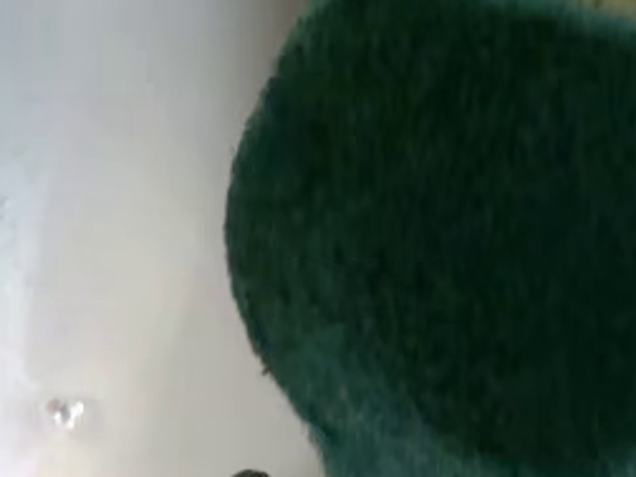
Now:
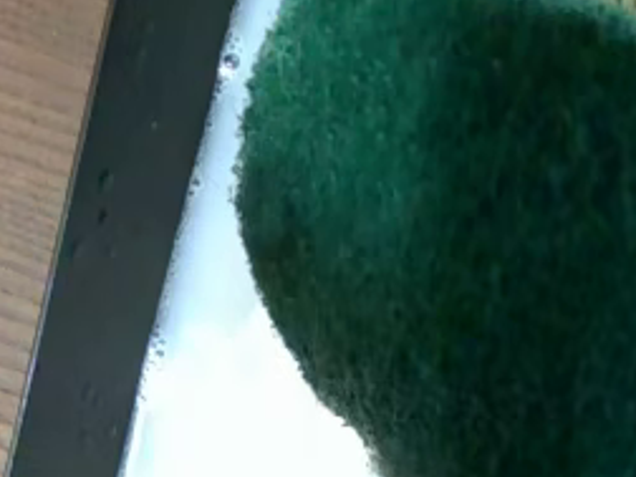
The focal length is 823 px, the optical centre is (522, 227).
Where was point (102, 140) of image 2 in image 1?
out of view
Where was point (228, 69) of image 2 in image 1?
out of view
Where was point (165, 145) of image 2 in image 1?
out of view
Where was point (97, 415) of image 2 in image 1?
out of view
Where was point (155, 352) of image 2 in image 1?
out of view
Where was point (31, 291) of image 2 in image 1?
out of view
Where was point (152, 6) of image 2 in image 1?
out of view
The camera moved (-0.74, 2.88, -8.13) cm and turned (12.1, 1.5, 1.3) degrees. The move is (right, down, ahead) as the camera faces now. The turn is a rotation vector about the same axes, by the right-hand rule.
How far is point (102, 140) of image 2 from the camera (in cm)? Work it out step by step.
Match in image 1: out of view, so can't triangulate
Depth ≈ 14.4 cm
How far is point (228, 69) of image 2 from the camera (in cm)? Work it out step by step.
Match in image 1: out of view, so can't triangulate
Depth ≈ 17.5 cm
